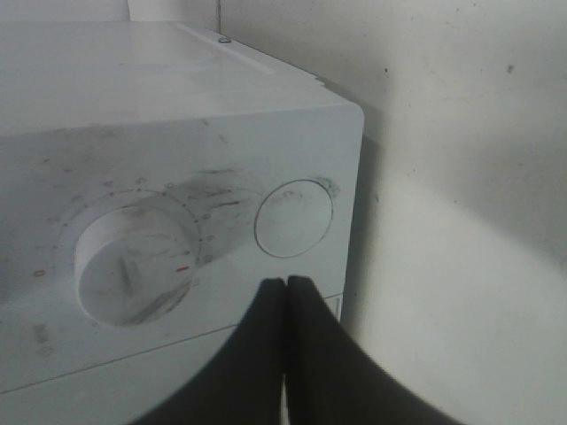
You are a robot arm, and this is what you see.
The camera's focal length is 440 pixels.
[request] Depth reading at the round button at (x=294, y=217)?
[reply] Around 17.8 cm.
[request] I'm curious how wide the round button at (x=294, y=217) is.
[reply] Around 3.5 cm.
